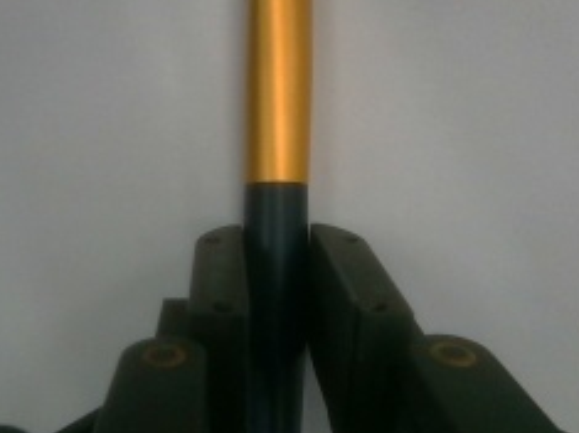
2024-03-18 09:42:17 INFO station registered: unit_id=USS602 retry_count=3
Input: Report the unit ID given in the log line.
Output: The unit ID in the log line is USS602.
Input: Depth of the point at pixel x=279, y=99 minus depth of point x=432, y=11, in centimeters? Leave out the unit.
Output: -3.4
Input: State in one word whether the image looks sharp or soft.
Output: Soft
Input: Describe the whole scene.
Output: A dark two-fingered gripper reaches in from the bottom of the view, with a slim cylindrical rod between its fingers. The rod is golden-orange in its upper part and black in its lower part. Behind it is a plain, pale grey surface.
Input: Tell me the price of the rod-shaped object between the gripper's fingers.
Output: The photo doesn't show what the object costs, so I can't tell.
